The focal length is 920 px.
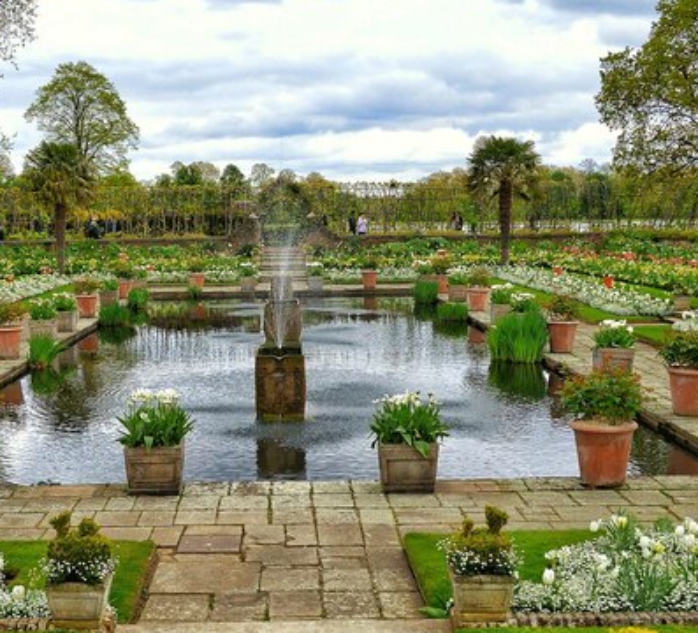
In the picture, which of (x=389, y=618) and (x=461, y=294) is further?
(x=461, y=294)

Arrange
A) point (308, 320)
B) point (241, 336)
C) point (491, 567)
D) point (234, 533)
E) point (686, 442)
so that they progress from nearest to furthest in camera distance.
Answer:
1. point (491, 567)
2. point (234, 533)
3. point (686, 442)
4. point (241, 336)
5. point (308, 320)

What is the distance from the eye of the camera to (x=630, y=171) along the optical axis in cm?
4295

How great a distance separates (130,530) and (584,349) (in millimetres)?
10900

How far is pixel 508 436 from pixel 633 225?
37419 mm

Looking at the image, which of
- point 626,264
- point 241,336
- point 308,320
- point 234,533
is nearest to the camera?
point 234,533

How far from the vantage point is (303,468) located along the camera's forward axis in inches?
371

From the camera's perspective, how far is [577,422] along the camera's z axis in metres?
8.24

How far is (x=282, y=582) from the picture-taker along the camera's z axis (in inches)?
235

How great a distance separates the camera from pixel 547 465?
31.4 feet

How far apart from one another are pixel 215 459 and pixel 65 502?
2.21 m

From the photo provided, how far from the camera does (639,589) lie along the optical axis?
5309 millimetres

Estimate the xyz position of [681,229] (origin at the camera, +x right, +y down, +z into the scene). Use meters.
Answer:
(13.92, -3.63, 40.13)

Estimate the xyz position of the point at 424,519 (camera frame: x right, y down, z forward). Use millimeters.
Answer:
(595, 1611, 7314)

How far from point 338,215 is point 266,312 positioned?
38.3m

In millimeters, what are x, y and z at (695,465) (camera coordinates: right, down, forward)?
(3508, 1517, 9623)

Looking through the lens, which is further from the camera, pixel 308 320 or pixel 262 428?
pixel 308 320

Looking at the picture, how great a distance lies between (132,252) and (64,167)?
29.2ft

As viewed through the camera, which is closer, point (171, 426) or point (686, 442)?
point (171, 426)

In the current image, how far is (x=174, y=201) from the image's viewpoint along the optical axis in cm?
4725

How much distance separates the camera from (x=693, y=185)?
4049 cm

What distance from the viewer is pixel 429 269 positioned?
28.2 metres

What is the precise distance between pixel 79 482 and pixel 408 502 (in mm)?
3331
